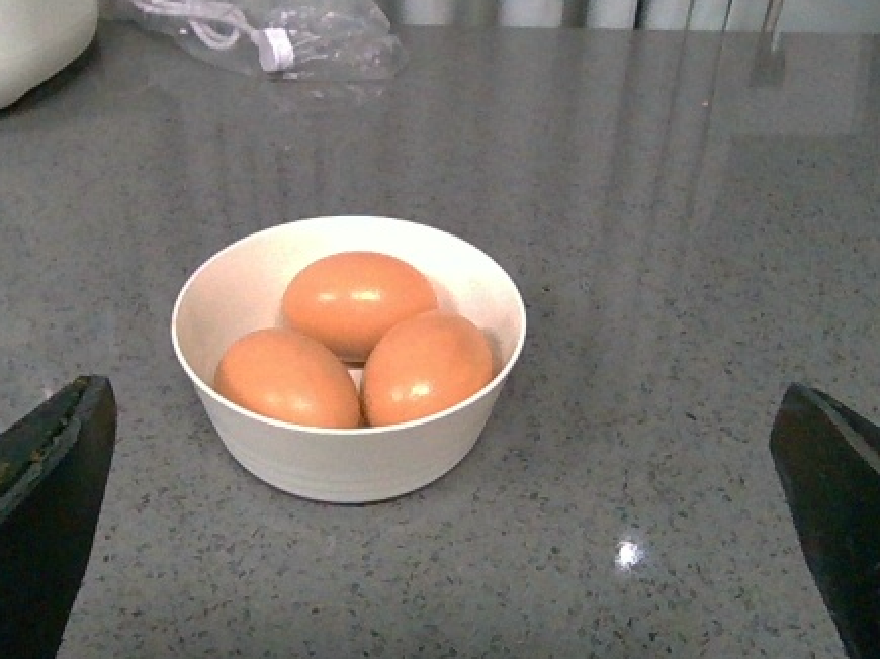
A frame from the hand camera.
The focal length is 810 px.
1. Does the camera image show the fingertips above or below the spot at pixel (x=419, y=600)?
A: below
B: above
B
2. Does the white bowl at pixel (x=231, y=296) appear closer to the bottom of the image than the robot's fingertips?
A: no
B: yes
A
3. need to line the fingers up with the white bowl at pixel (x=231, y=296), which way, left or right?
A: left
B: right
A
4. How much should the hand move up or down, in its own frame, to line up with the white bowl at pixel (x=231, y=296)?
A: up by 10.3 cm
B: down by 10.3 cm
B
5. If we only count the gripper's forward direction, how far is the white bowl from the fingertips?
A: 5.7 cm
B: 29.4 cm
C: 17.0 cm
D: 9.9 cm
C
